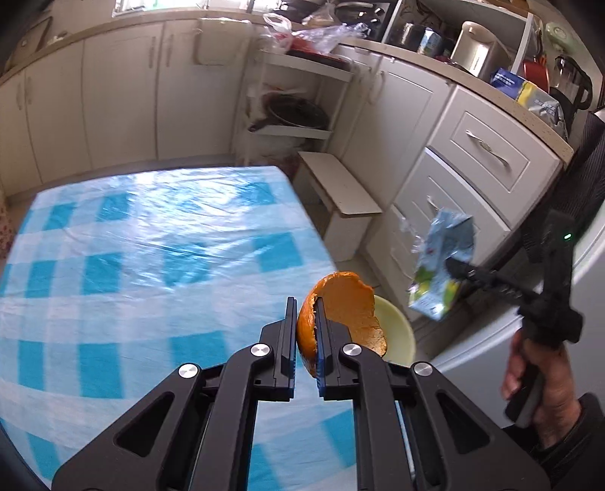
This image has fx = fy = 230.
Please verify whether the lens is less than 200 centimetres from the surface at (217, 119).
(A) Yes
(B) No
(A) Yes
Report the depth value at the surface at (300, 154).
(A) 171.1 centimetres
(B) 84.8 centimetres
(B) 84.8 centimetres
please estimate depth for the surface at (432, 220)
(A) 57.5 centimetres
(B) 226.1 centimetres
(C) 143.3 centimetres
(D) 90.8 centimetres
(A) 57.5 centimetres
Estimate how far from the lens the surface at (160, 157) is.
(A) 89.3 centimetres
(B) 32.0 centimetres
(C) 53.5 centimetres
(A) 89.3 centimetres
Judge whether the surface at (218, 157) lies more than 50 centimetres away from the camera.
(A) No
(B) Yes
(B) Yes
